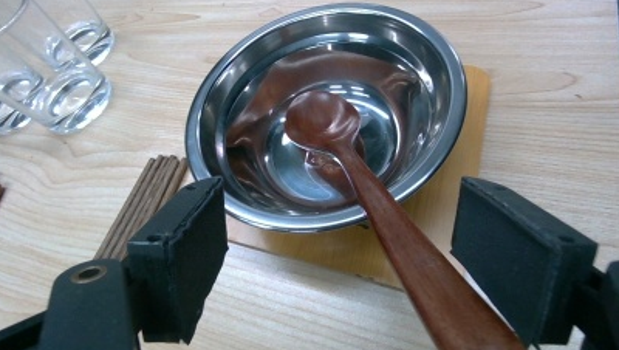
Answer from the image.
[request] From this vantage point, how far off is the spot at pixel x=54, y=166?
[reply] 26.2 cm.
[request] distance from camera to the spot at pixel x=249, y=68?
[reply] 19.8 cm.
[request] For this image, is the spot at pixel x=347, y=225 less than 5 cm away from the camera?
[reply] No.
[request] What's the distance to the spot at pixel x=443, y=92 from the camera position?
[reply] 15.2 cm.
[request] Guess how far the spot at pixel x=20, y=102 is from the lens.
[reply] 24.5 cm.
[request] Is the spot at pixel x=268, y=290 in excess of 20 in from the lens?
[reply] No.
